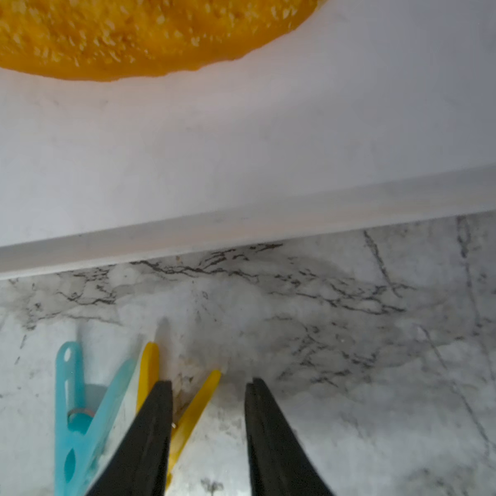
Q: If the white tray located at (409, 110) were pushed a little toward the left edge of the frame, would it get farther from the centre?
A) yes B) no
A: B) no
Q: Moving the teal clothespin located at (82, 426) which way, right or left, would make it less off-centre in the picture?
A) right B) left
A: A) right
